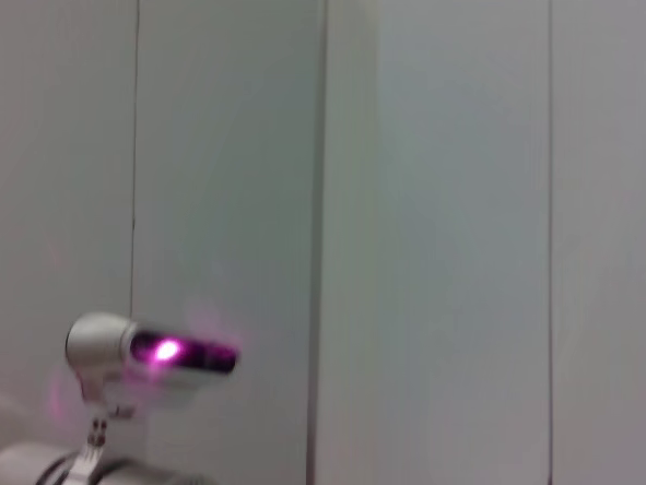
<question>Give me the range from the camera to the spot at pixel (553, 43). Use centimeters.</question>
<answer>59.9 centimeters.</answer>
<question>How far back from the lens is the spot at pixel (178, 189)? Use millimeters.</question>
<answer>1345 millimeters.</answer>
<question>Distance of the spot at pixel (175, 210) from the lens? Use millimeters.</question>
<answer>1343 millimeters.</answer>
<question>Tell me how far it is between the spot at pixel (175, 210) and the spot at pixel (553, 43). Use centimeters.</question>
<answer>90.7 centimeters.</answer>
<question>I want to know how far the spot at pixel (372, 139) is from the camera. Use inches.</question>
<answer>41.9 inches.</answer>
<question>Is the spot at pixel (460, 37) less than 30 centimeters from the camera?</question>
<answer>Nope.</answer>
